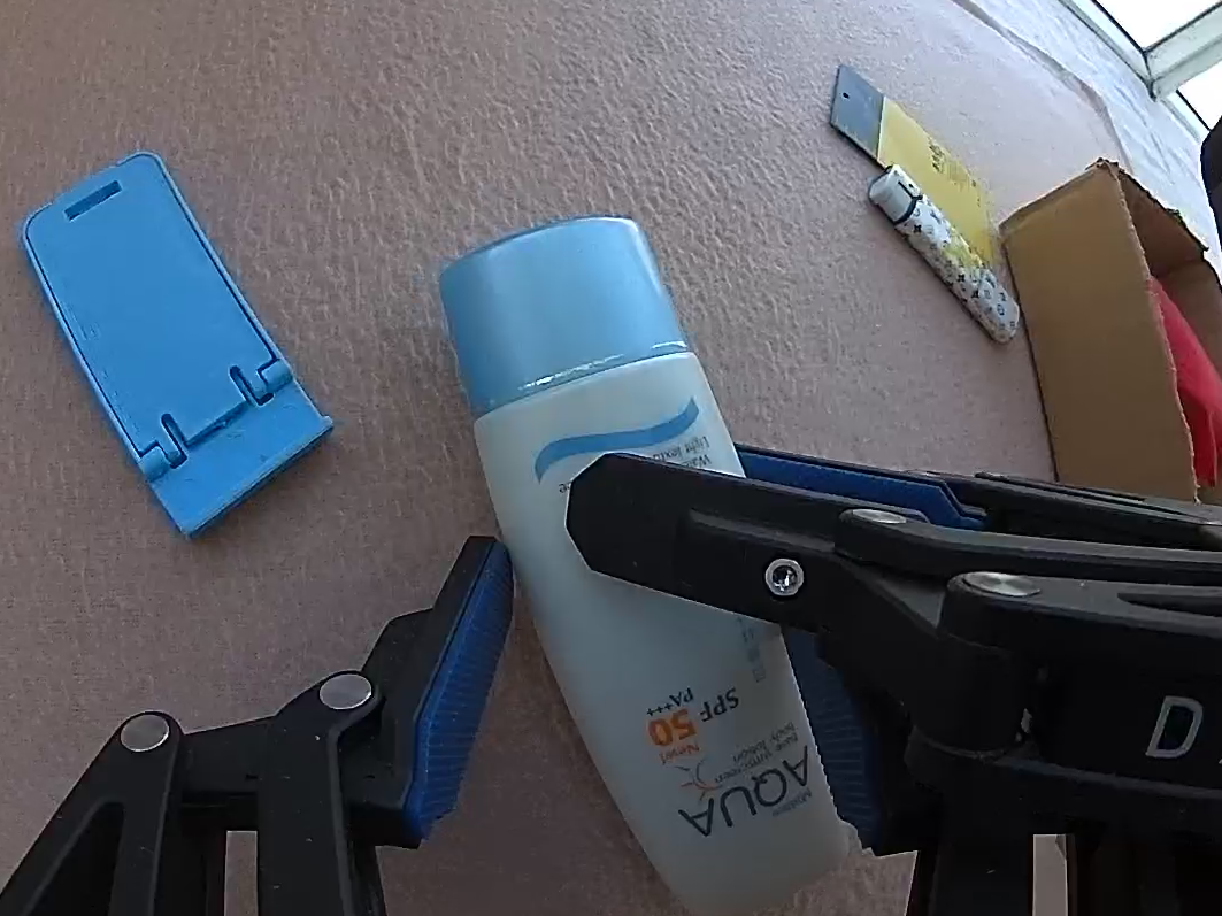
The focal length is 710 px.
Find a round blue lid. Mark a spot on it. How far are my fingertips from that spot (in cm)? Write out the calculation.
Where the fingertips would meet: pixel (641, 541), depth ≈ 13.1 cm
Round blue lid: pixel (568, 299), depth ≈ 12.2 cm
Forward = object depth − fingertip depth = 12.2 − 13.1 = -0.9 cm
Right of the fingertips ≈ -1.3 cm
Down from the fingertips ≈ -4.5 cm
Total distance = √(forward² + right² + down²) = √((-0.9)² + (-1.3)² + (-4.5)²) = 4.8 cm
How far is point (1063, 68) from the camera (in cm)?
51.5
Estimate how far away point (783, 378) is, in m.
0.210
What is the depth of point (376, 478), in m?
0.143
